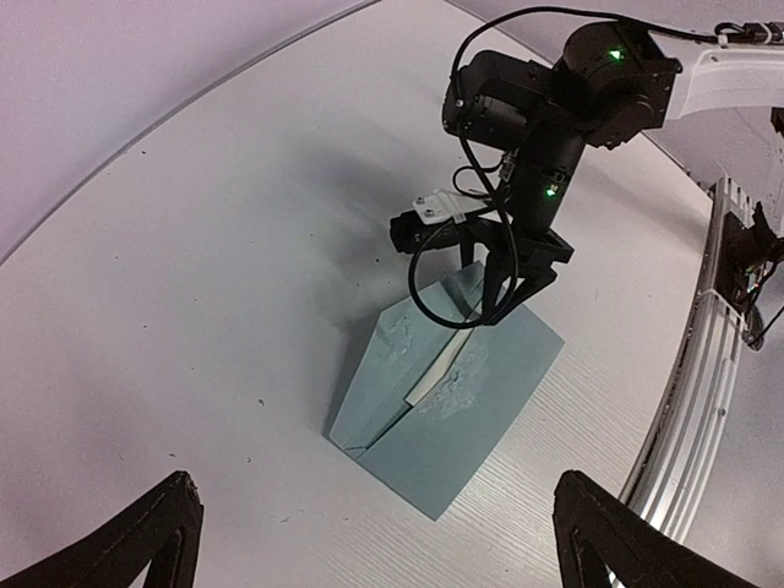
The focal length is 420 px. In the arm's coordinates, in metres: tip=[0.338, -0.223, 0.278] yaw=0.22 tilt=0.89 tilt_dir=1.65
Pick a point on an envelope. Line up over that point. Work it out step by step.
Envelope: pixel (425, 447)
Where the gripper would land: (329, 478)
Offset right in the image ≈ 0.087 m
Offset up in the image ≈ 0.029 m
Image right, in the arm's axes = (cos(yaw), sin(yaw)) = (cos(0.22), sin(0.22)) = (0.976, 0.218)
Image up, in the arm's axes = (-sin(yaw), cos(yaw)) = (-0.218, 0.976)
Move = offset right × image right + offset up × image up = 0.087 × (0.976, 0.218) + 0.029 × (-0.218, 0.976) = (0.079, 0.047) m
New position = tip + move = (0.338, -0.223) + (0.079, 0.047) = (0.417, -0.176) m
Length of the move = √(0.079² + 0.047²) = 0.092 m
Already lined up (within 0.02 m)? 0.092 ≥ 0.02, so no
